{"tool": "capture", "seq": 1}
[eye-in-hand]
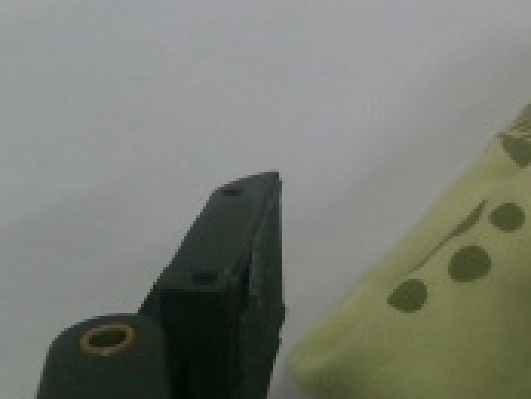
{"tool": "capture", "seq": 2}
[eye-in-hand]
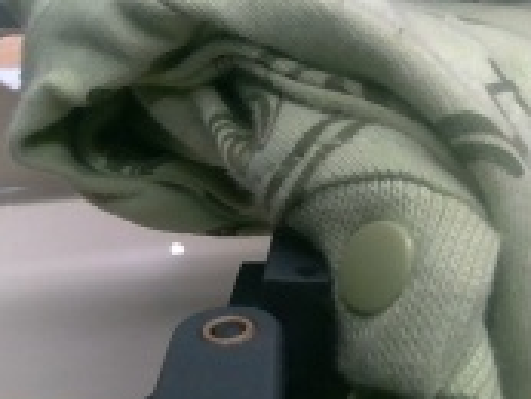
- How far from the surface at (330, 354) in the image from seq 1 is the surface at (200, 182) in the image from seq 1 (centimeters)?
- 5.6 centimetres.
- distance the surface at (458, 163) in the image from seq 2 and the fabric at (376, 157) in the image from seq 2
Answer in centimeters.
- 1.0 centimetres.
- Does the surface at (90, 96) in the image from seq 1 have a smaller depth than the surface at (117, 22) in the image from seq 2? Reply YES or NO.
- NO.
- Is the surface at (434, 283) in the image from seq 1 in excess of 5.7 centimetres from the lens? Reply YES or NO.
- YES.
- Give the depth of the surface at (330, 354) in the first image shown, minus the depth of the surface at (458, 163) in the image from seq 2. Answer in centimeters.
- 3.0 centimetres.
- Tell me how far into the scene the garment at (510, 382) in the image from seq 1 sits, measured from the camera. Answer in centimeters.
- 10.6 centimetres.
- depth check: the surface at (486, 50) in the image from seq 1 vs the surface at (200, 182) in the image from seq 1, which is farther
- The surface at (486, 50) in the image from seq 1.
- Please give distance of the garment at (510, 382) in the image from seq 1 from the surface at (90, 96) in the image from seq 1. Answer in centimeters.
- 11.0 centimetres.
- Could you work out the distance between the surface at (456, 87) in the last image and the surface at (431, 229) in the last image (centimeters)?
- 1.9 centimetres.
